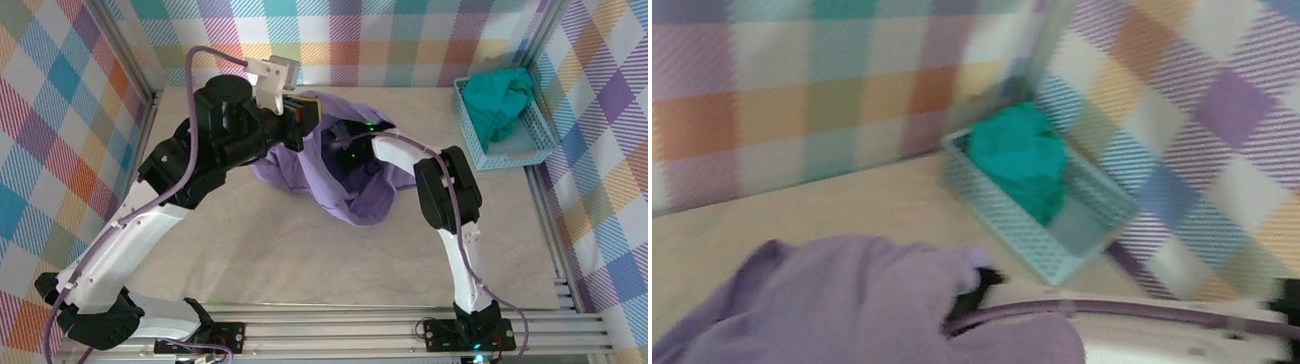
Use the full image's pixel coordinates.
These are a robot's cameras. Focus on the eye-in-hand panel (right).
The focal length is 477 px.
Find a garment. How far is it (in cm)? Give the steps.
Location: (1021, 159)
Opposite edges: (988, 119), (1066, 189)
Span in pixels = √((1066 - 988)² + (189 - 119)²) = 105 px
True span ≈ 17.8 cm
Depth = focal length · true span / span in pixels = 477 · 17.8 / 105 = 80.9 cm
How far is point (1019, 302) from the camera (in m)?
0.32
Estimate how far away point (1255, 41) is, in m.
0.62
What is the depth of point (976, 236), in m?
0.74
